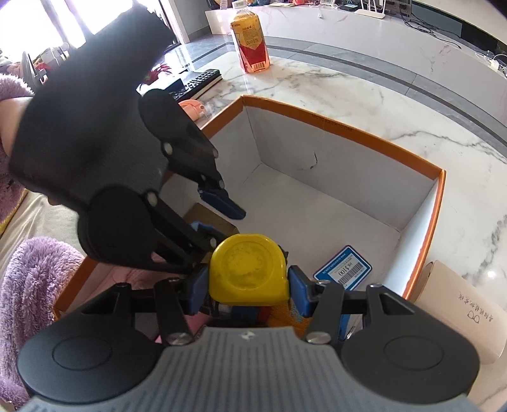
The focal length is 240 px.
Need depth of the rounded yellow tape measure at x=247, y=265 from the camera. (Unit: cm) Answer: 12.8
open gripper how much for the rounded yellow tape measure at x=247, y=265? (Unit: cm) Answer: 4.1
